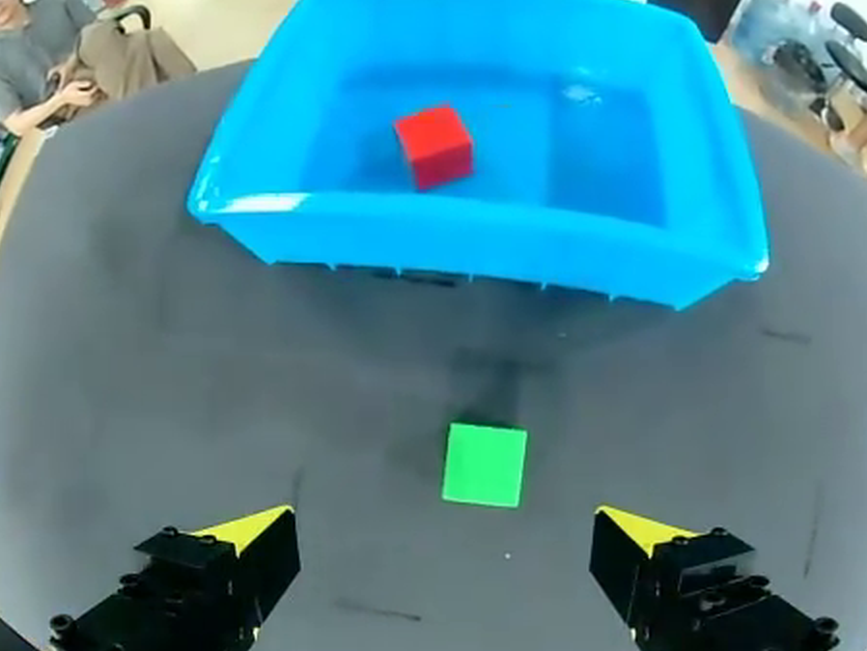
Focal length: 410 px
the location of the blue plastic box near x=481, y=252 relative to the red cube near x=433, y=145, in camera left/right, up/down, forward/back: 1 inch to the right, 2 inches down and 0 inches back
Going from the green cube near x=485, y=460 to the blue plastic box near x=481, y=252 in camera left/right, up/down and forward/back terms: 0 inches to the left, 3 inches up and 0 inches forward.
